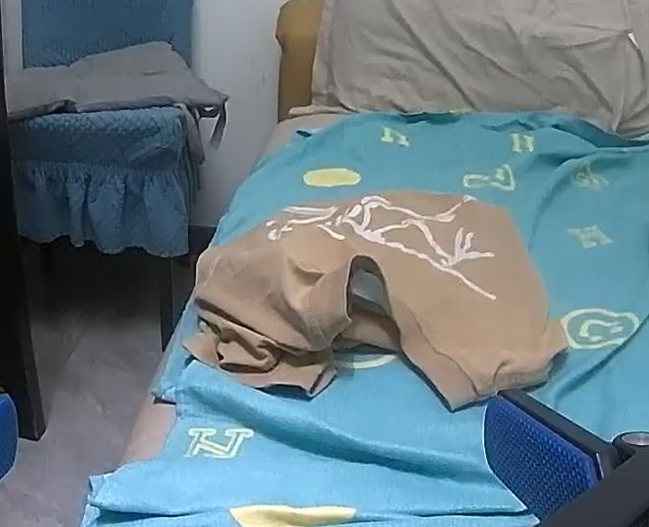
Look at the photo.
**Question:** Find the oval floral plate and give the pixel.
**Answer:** Not in this picture.

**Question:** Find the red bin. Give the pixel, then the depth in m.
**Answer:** Red bin not visible.

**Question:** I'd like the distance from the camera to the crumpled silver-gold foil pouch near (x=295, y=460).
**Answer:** No crumpled silver-gold foil pouch in this image.

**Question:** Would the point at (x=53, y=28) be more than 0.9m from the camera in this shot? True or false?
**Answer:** True.

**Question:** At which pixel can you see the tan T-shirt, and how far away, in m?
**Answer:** (x=376, y=283), 0.51m

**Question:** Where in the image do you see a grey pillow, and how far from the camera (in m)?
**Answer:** (x=500, y=50), 1.18m

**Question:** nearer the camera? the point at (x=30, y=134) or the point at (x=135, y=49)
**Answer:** The point at (x=30, y=134).

